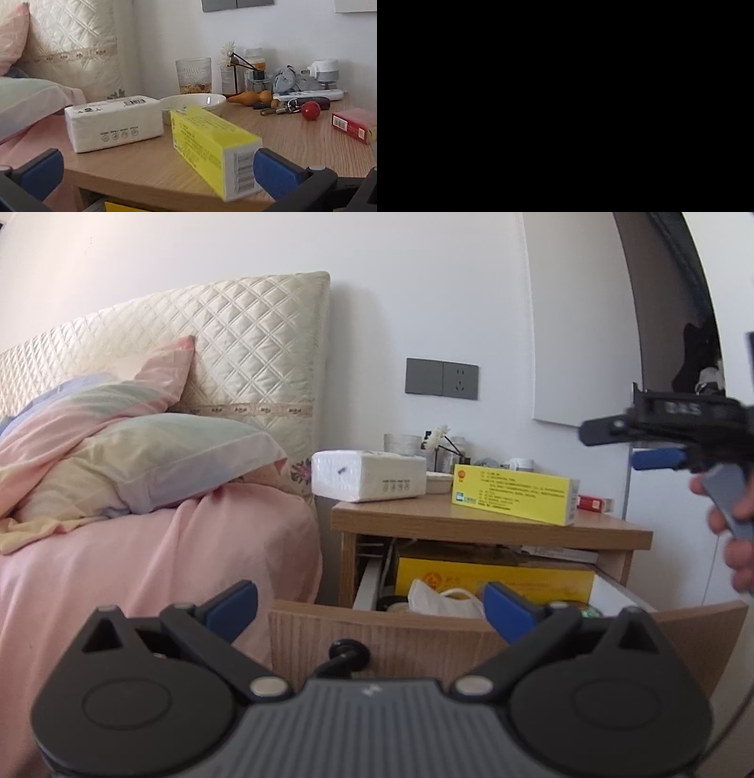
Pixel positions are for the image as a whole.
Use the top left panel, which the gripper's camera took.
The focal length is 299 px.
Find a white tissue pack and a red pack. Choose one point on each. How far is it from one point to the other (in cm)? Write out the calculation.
White tissue pack: at (114, 122), depth ≈ 40.3 cm
Red pack: at (358, 126), depth ≈ 30.2 cm
Difference in the image plane ≈ 30.5 cm
Depth difference = 40.3 − 30.2 = 10.1 cm
Distance = √(difference in the image plane² + depth difference²) = √(30.5² + 10.1²) = 32.1 cm
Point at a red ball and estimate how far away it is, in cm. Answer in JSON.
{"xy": [311, 111], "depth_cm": 40.7}
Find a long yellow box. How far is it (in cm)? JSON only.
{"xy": [210, 144], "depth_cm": 25.6}
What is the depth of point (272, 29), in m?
0.62
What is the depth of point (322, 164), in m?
0.27
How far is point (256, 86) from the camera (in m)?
0.57
